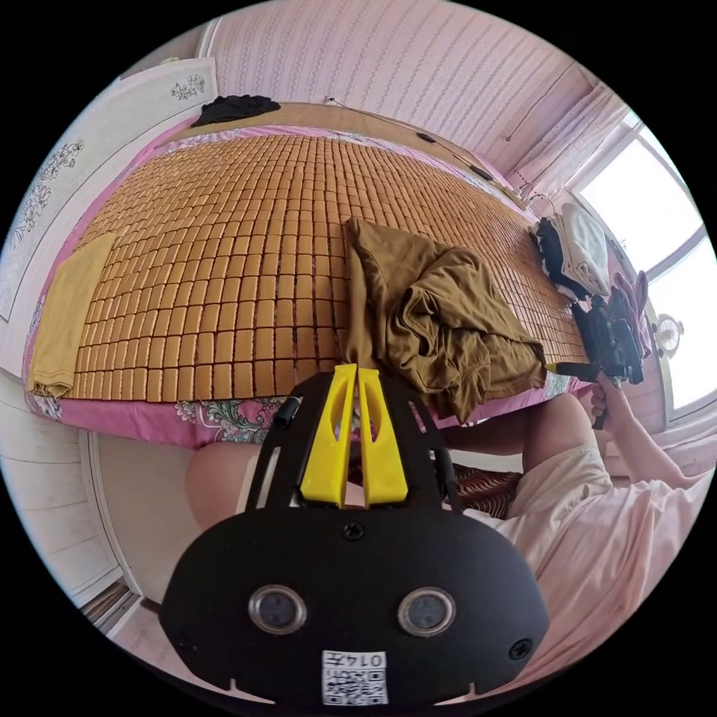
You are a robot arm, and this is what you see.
### How far away from the viewer does the spot at (399, 292) sit? Tell me briefly.
The spot at (399, 292) has a depth from the camera of 30.4 cm.

### Depth of the spot at (246, 225) from the viewer? Tell me briefly.
Along the camera's viewing axis, the spot at (246, 225) is 26.6 cm out.

### The spot at (203, 257) — depth? Tell me briefly.
The spot at (203, 257) sits 23.4 cm from the camera.

### Looking at this photo, what's the depth of the spot at (423, 355)? Tell me briefly.
From the viewpoint of this photo, the spot at (423, 355) is 27.4 cm away.

### Checking: how far is the spot at (445, 199) from my camera right now? Tell me briefly.
Looking through the camera, the spot at (445, 199) is about 49.0 cm away.

### Tell me the distance between the spot at (273, 202) and the spot at (203, 257). Tell me briefly.
Taking depth into account, the spot at (273, 202) and the spot at (203, 257) are 17.7 cm apart.

### Guess how far the spot at (273, 202) is from the lens. Tell me briefly.
Along the camera's viewing axis, the spot at (273, 202) is 30.3 cm out.

